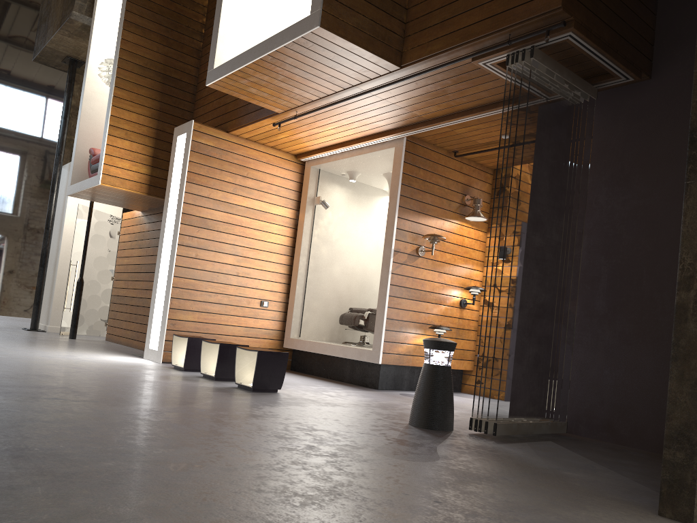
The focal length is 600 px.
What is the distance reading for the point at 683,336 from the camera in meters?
2.76

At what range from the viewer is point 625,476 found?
11.8 feet

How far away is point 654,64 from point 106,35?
803 cm

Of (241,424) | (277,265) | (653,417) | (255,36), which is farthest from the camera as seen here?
(277,265)

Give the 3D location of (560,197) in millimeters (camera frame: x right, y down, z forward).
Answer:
(1724, -768, 4903)

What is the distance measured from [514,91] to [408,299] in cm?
313

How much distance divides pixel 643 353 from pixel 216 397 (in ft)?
11.4

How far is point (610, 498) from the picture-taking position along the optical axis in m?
2.97

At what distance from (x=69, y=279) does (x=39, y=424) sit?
26.3 feet

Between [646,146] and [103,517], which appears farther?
[646,146]

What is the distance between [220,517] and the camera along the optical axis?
2.04 meters

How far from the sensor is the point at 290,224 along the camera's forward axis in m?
8.60

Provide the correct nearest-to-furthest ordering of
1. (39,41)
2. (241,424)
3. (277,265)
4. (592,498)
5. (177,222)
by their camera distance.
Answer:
1. (592,498)
2. (241,424)
3. (177,222)
4. (277,265)
5. (39,41)

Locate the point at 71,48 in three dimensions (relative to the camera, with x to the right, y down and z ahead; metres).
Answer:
(-4.92, -4.33, 10.72)

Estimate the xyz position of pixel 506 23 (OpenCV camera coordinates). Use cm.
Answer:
(119, -203, 456)

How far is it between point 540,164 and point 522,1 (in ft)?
3.95

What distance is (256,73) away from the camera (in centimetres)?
590

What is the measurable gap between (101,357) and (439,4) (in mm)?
5398

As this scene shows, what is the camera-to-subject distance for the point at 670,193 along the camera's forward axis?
4842 millimetres

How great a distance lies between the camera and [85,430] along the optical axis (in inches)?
124

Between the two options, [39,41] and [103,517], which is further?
[39,41]

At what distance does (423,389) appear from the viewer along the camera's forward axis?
4.63 meters

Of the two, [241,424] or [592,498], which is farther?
[241,424]
